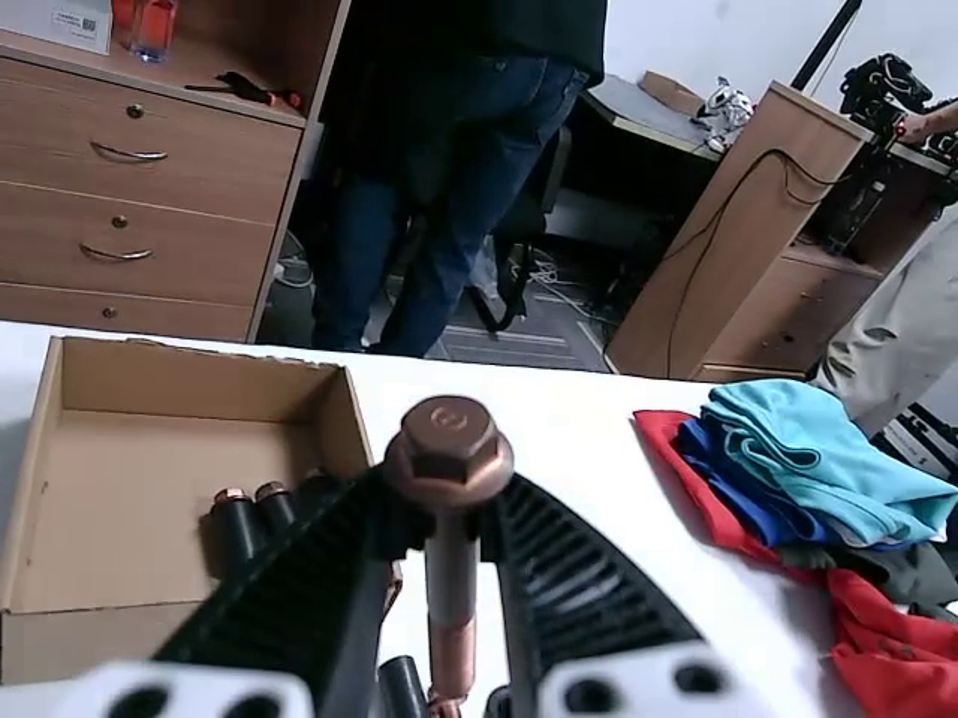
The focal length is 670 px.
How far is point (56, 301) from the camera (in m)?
1.158
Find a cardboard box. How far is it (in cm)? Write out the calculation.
Position in the image: (663, 89)
Edge pixels: (644, 78), (698, 109)
Span in pixels = √((698 - 644)² + (109 - 78)²) = 62 px
Actual span ≈ 23.4 cm
Depth = focal length × actual span / span in pixels = 670 × 23.4 / 62 = 252.9 cm
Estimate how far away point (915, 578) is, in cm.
49.7
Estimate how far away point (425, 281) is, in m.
1.421
